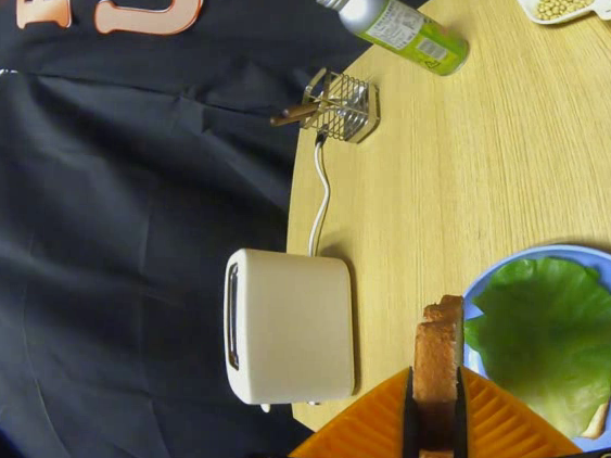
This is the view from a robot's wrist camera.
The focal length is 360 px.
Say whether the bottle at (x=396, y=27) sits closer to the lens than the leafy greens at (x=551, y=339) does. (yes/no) no
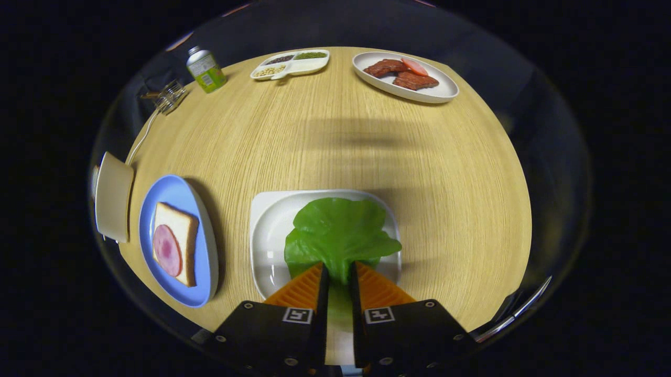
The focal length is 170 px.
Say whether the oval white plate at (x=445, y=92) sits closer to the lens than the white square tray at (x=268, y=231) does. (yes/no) no
